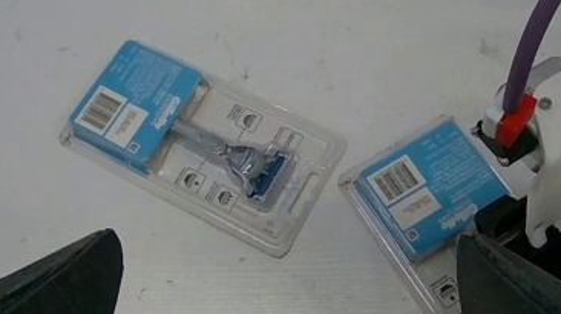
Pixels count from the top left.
Query: If this shot were displayed unmirrored, unlike a selfie preview, is the blue printed card seen at (434, 181) on the left or right of the barcode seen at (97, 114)? Format: JSON
Result: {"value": "right"}
Query: To shift a zoomed-in viewing window from the blue printed card seen at (434, 181) over to the barcode, would the window move right or left? Format: JSON
Result: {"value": "left"}
Query: With the gripper at the image centre, which of its sides is more likely to bump the blue box seen at (127, 109), right or left? Format: JSON
Result: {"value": "left"}
